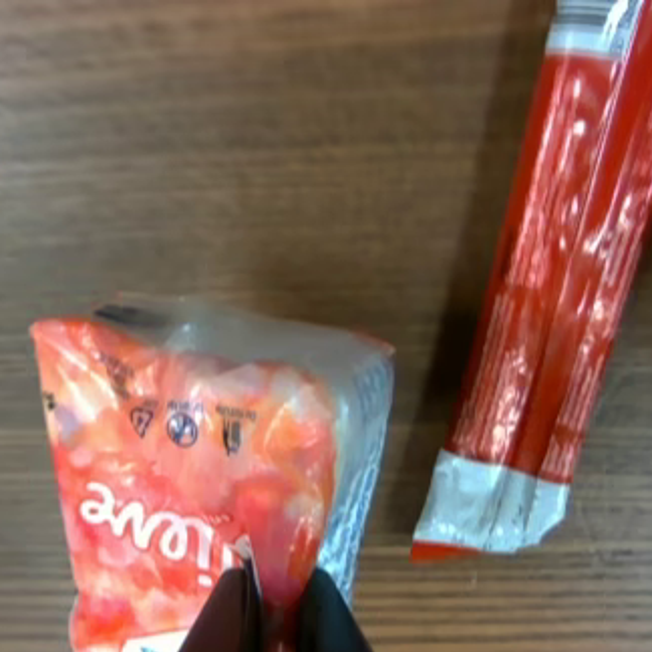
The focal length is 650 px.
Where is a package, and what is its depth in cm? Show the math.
Position in the image: (626, 43)
Endpoints: (497, 256), (625, 296)
Size in pixels = √((625 − 497)² + (296 − 256)²) = 134 px
True size ≈ 2.6 cm
Distance from the camera = focal length × true size / size in pixels = 650 × 2.6 / 134 = 12.6 cm
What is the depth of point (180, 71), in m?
0.134
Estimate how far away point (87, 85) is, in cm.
13.7
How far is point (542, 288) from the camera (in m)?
0.130
